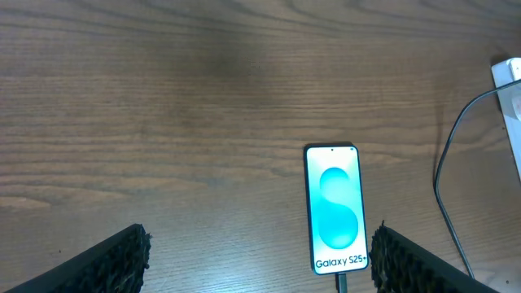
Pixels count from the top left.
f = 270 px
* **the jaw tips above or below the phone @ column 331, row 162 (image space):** below
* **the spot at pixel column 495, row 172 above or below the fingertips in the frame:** above
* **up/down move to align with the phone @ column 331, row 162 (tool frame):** down by 0.10 m
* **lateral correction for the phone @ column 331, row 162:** right
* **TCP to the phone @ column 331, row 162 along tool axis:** 0.23 m
